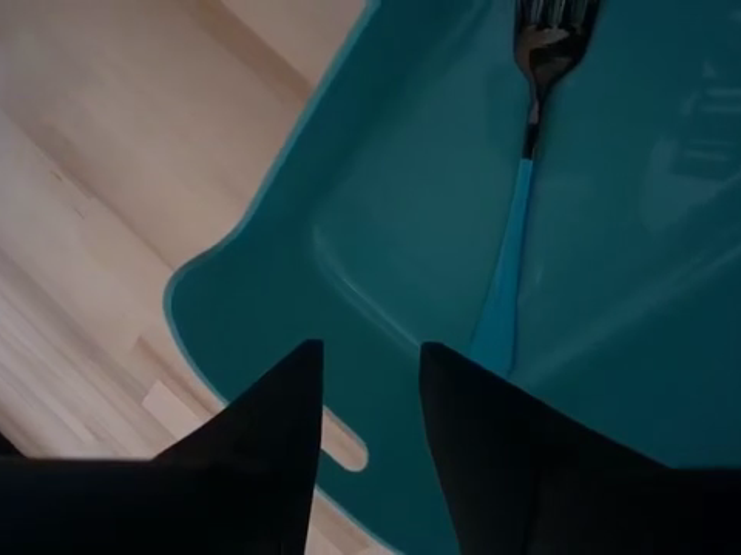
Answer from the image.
Swinging the camera to the right, is the fork at <553, 22> lost from view earlier or later than the middle of the current shot?

later

Which direction of camera yaw, left or right, would take the fork at <553, 22> farther from the middle of the image?

left

